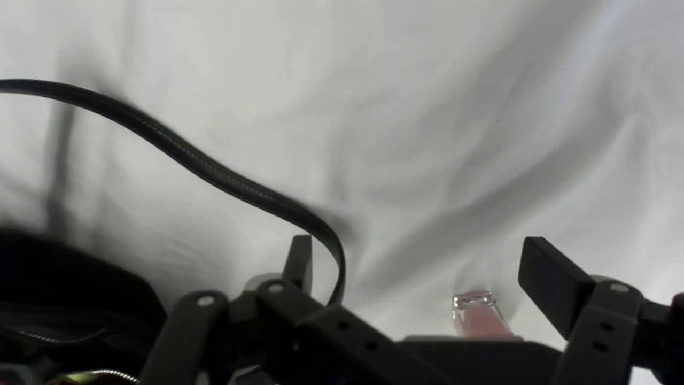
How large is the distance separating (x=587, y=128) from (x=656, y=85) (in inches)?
1.54

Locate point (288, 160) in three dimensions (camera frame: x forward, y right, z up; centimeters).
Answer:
(24.1, -3.4, 2.1)

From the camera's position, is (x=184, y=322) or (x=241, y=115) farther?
(x=241, y=115)

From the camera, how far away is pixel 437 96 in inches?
8.75

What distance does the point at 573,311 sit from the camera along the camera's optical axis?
127 mm

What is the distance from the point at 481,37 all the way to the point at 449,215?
0.341ft

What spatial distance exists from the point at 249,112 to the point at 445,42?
0.118m

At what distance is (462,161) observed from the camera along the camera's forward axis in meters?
0.234

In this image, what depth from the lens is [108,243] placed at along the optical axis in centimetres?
26.8

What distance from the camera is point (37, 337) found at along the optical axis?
0.701 ft

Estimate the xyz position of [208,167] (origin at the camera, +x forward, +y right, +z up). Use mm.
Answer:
(245, -84, 17)

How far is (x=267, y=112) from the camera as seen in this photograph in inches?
9.13

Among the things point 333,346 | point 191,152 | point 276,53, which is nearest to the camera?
point 333,346

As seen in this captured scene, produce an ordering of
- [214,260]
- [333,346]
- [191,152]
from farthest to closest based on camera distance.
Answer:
[214,260], [191,152], [333,346]

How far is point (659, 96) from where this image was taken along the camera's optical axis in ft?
0.703

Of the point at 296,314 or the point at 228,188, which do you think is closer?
the point at 296,314

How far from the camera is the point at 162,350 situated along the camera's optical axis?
8.9cm

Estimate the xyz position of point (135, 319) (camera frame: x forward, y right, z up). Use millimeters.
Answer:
(240, -127, -76)

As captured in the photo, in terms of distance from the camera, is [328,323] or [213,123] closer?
[328,323]

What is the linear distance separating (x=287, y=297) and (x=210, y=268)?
0.177 m

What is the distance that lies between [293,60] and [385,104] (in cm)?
5.8

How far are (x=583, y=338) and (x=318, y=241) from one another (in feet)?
0.602

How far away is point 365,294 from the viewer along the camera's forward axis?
0.879 feet
